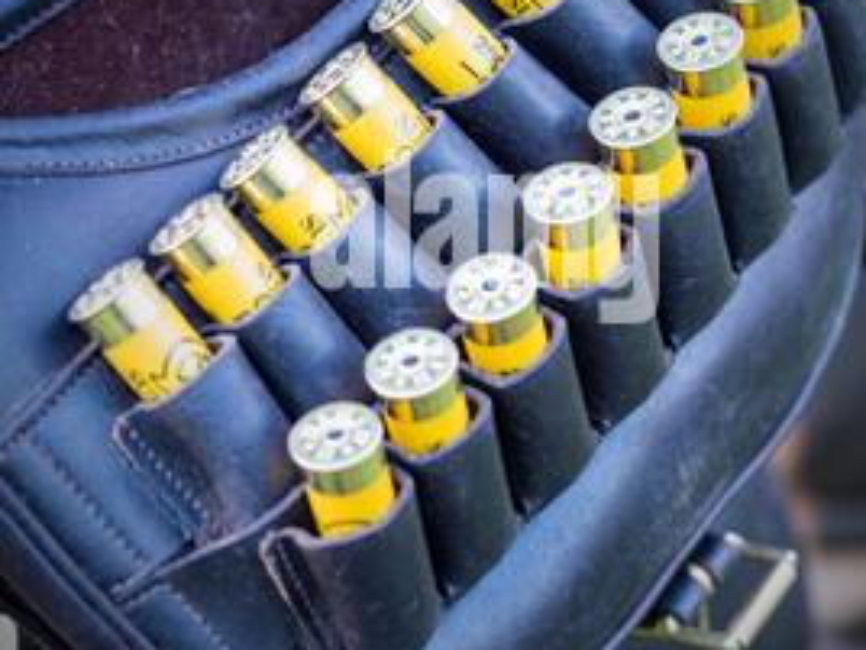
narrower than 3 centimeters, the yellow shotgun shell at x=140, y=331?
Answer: Yes.
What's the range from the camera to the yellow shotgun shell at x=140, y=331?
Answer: About 0.638 meters.
